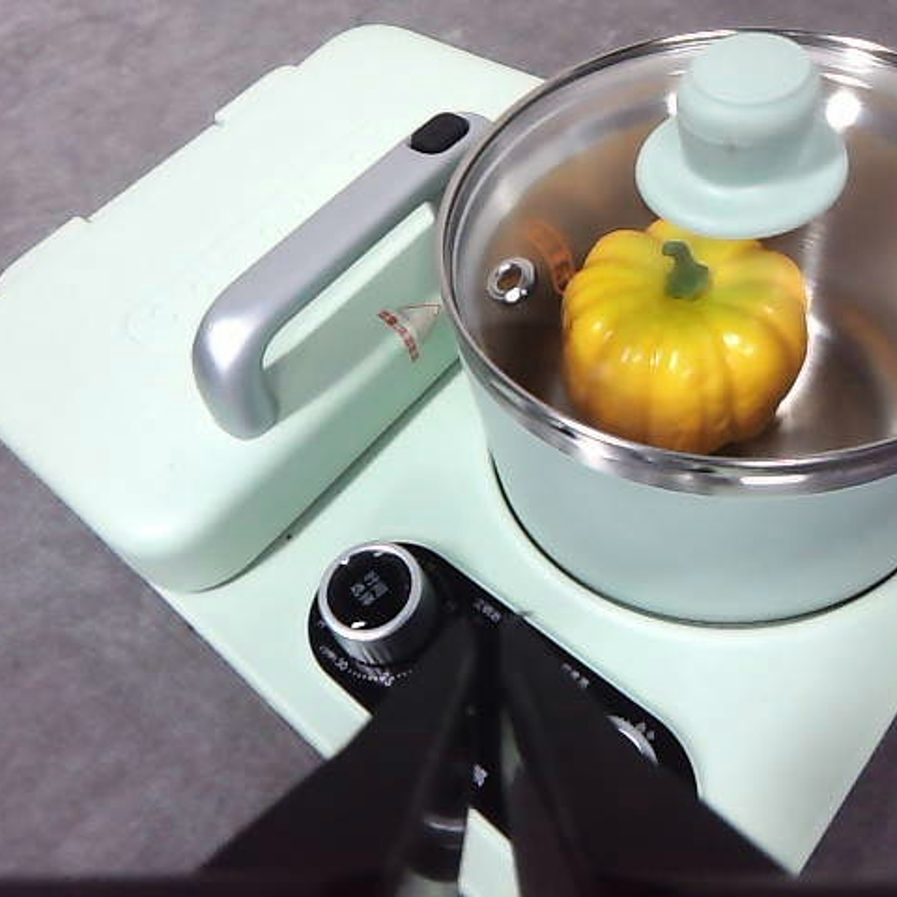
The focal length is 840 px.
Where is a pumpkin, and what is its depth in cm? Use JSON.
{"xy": [684, 337], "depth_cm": 25.5}
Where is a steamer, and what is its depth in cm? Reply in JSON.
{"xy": [750, 503], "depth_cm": 19.1}
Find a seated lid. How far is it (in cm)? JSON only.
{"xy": [742, 131], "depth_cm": 19.0}
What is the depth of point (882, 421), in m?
0.261
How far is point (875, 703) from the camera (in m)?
0.236
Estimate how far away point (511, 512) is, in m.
0.288
